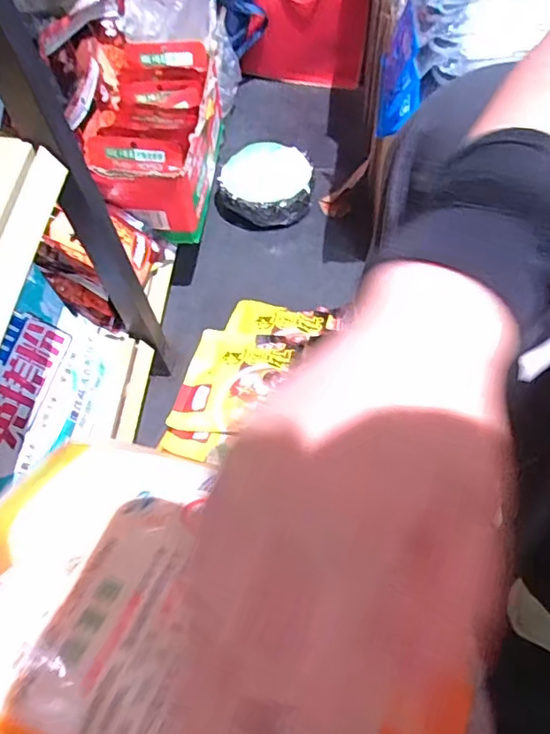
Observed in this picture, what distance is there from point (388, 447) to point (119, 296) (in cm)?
57.2

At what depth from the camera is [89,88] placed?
71.4 cm

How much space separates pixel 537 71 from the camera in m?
0.294

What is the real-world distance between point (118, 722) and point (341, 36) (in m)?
1.281

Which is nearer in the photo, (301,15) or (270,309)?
(270,309)

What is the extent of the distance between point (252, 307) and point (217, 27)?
1.951 feet

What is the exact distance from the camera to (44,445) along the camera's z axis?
1.877 ft

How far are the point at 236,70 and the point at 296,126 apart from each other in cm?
16.6

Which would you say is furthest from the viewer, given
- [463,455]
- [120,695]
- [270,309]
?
[270,309]

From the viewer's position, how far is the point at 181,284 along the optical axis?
937 millimetres

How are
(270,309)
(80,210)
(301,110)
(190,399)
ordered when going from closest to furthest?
(80,210) → (190,399) → (270,309) → (301,110)

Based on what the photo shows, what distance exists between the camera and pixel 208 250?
969 millimetres

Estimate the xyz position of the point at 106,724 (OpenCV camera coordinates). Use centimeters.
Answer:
(-5.7, 12.2, 18.7)

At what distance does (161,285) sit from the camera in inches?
32.72

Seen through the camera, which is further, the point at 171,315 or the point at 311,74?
the point at 311,74

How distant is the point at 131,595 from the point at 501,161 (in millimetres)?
224

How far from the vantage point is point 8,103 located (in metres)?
0.433

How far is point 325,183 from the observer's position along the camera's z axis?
3.466 ft

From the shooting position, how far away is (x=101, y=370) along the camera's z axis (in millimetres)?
678

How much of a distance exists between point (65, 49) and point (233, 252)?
0.388 m

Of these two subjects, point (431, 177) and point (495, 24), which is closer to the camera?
point (431, 177)

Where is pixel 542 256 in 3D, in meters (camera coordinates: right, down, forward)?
(0.098, -0.041, 0.202)

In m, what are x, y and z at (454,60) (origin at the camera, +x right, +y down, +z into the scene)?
(0.203, -0.346, 0.619)
